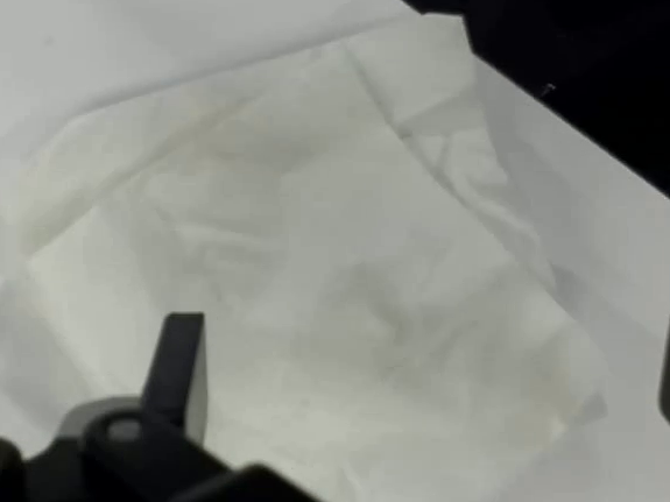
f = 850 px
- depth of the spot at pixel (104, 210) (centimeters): 20.6
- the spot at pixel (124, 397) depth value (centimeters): 20.1
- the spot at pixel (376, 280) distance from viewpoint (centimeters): 21.7
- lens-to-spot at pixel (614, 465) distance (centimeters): 22.6
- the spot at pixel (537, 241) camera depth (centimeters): 22.6
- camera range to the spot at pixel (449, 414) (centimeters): 21.9
